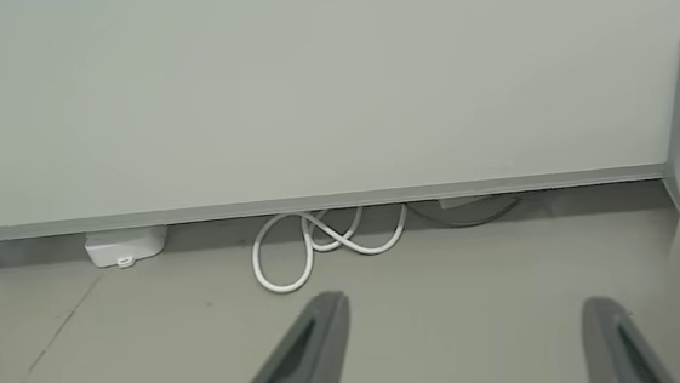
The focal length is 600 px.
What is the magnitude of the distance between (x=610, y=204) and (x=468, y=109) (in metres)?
0.244

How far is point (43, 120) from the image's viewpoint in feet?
2.426

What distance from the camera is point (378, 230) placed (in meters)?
0.780

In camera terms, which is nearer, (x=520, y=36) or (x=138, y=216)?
(x=520, y=36)

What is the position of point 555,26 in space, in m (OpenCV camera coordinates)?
(0.208, -0.162, 0.573)

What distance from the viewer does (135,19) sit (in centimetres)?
65.0

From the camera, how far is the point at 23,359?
2.443ft

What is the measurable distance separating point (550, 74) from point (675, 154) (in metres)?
0.175

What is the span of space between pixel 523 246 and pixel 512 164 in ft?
0.343

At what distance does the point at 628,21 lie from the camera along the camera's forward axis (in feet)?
1.820

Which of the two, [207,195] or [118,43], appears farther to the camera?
[207,195]

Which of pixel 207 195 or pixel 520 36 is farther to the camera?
pixel 207 195

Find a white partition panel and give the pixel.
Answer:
[245, 32]

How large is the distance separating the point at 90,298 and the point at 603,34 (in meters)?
0.683

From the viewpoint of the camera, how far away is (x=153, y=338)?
0.716 meters

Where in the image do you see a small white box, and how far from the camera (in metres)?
(124,245), 0.847 metres

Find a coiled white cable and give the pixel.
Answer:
(316, 243)

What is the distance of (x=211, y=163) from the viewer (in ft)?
2.415

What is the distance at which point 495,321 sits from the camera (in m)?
0.606

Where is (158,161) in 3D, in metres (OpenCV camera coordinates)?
(-0.205, -0.030, 0.747)
